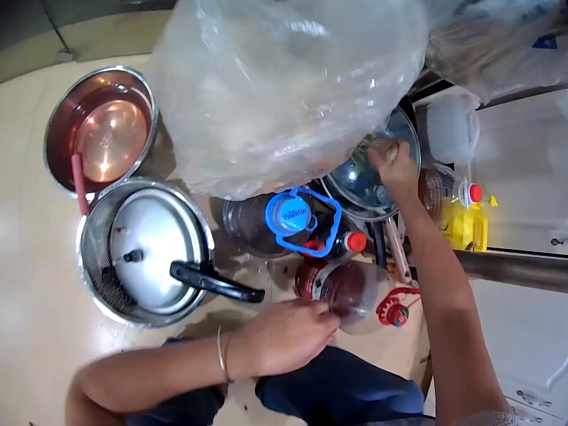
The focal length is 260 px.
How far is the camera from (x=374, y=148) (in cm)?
43.7

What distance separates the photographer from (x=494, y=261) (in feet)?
1.00

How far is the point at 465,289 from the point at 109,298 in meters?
0.67

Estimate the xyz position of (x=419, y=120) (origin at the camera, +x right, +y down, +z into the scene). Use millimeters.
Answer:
(429, -305, 697)

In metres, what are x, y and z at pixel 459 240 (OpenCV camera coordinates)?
(0.486, 0.071, 0.584)

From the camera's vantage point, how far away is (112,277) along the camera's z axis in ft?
1.64

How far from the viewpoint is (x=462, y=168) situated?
2.196 ft

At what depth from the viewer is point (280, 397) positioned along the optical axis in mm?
500

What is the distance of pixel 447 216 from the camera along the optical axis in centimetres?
58.3

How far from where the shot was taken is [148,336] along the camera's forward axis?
21.97 inches

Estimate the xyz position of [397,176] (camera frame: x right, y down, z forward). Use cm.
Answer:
(18.0, -6.1, 37.8)

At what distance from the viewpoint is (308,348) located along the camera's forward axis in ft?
0.74

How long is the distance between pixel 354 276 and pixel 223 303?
1.094ft

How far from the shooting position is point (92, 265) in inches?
16.97
